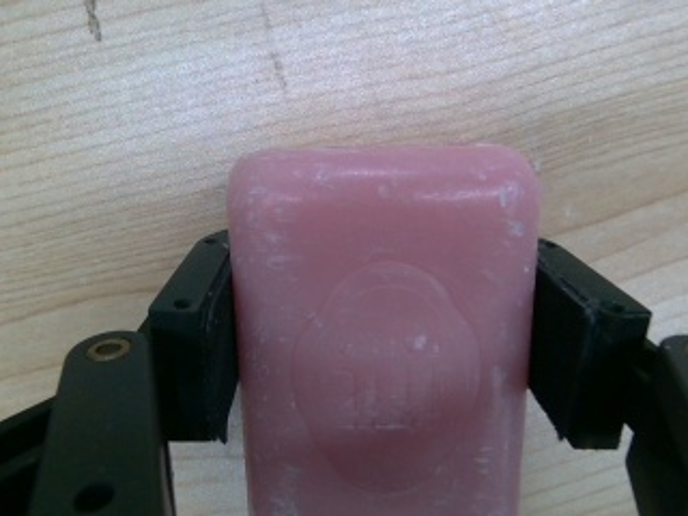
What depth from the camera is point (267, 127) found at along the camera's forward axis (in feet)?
0.326

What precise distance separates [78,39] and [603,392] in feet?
0.387

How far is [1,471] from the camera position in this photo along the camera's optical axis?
0.060 meters

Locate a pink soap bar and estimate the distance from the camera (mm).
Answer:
(383, 332), 73 mm

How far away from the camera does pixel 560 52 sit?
0.098m

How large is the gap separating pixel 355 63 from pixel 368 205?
0.139 feet

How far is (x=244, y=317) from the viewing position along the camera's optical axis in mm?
76

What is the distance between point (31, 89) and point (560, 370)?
11.7 cm

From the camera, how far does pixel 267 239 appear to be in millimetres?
71

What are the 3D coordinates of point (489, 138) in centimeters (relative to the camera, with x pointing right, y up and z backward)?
(3.1, 2.6, -10.1)

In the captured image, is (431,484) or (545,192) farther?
(545,192)

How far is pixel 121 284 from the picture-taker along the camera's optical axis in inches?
4.15

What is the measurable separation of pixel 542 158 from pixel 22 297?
12.2 cm

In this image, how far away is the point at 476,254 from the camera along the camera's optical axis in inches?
2.82

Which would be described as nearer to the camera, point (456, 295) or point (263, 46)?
point (456, 295)

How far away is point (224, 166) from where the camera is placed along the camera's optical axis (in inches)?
3.96

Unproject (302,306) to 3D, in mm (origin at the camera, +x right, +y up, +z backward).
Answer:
(-7, -8, -73)
